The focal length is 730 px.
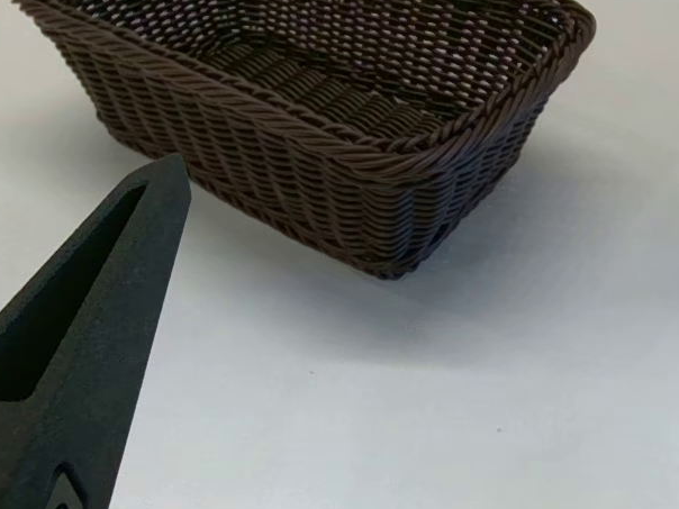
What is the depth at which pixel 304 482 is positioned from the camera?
0.304m

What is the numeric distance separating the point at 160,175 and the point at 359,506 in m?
0.213

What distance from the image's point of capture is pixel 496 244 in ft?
1.320

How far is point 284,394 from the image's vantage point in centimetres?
33.6

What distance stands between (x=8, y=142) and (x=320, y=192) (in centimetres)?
26.2

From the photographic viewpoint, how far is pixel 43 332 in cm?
9.2

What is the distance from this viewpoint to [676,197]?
1.397 ft

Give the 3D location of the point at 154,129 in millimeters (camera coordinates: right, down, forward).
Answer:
(-105, -73, 424)

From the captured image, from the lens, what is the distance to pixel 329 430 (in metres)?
0.321

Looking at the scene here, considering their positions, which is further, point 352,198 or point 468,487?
point 352,198

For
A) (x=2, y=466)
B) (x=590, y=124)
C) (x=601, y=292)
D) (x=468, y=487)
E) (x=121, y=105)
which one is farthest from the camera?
(x=590, y=124)

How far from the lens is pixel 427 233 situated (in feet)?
1.181

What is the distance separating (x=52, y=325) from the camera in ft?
0.307

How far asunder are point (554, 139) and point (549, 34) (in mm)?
93

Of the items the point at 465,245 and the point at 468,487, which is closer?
the point at 468,487

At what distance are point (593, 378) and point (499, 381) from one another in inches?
1.72

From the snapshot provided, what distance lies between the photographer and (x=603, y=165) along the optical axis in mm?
454

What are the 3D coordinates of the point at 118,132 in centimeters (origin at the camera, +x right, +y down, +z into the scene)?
(-13.9, -7.9, 46.9)

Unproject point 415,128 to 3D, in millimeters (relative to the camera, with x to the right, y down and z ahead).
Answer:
(50, -81, 461)

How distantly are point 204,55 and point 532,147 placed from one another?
0.248 m

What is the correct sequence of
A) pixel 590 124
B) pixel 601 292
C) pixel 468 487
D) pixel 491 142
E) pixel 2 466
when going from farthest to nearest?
1. pixel 590 124
2. pixel 601 292
3. pixel 491 142
4. pixel 468 487
5. pixel 2 466

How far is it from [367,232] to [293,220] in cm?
5.5

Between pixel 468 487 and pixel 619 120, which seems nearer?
pixel 468 487
